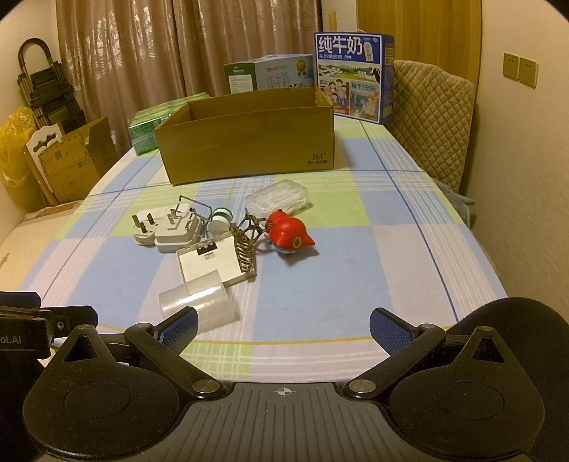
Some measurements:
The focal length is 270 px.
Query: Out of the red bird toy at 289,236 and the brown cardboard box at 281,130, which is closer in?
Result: the red bird toy
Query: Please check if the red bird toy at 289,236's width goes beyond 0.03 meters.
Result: yes
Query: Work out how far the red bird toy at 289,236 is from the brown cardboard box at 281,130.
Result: 23.4 centimeters
